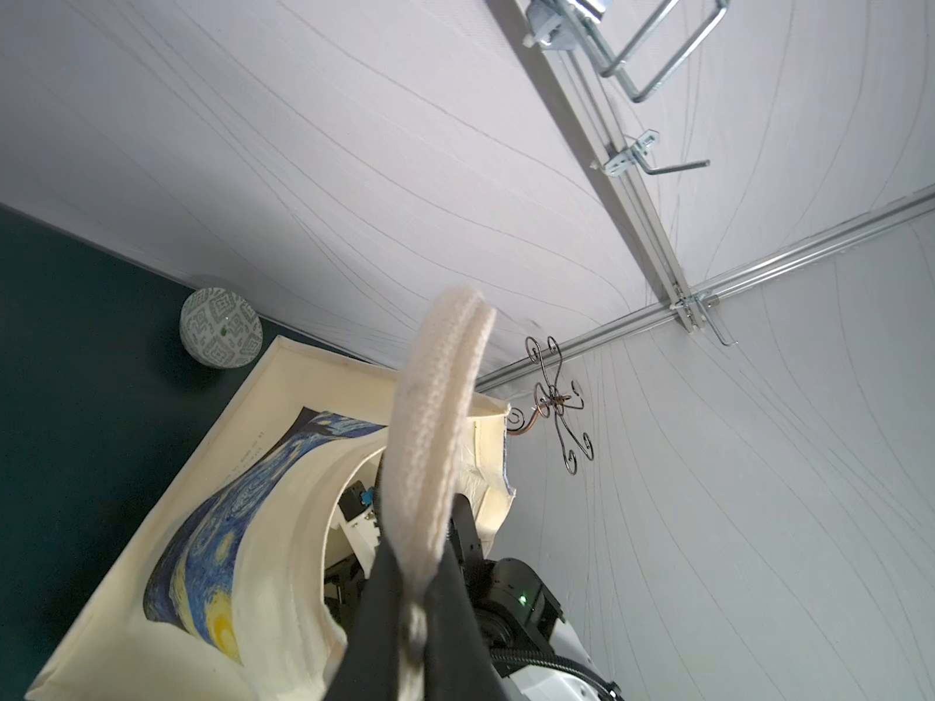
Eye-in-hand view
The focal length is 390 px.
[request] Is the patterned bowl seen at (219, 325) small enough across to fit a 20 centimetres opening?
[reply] Yes.
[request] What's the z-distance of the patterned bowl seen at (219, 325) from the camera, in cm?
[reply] 58.7 centimetres.
